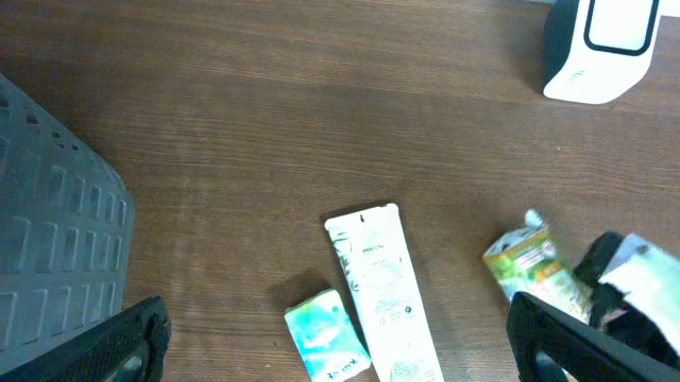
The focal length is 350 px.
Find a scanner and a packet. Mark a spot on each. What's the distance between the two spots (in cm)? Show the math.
Scanner: pixel (601, 48), depth ~ 35.7 cm
Packet: pixel (526, 266), depth ~ 31.3 cm
Offset across the image ~ 24.3 cm
Depth offset = 35.7 - 31.3 = 4.4 cm
Distance = sqrt(offset across the image**2 + depth offset**2) = sqrt(24.3**2 + 4.4**2) = 24.7 cm
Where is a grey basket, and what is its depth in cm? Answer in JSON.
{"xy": [54, 243], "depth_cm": 20.1}
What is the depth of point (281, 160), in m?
0.366
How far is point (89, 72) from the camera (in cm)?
36.6
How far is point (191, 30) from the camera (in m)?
0.390
